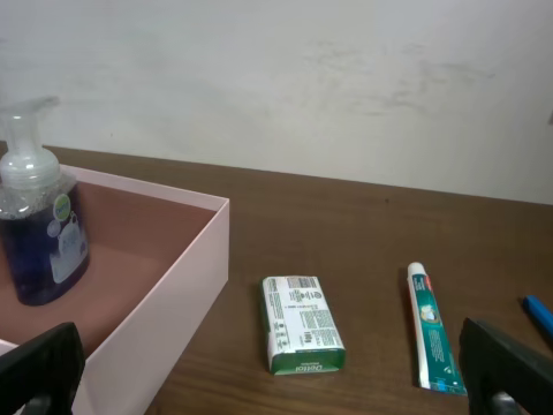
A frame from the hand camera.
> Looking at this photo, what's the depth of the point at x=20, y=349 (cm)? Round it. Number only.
7
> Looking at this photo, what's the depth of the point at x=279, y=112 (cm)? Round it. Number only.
59
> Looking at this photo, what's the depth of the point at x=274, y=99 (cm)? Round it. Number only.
58
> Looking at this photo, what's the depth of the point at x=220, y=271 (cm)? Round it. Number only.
35
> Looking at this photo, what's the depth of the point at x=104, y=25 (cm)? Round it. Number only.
56
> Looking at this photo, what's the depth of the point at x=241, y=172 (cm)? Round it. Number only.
63
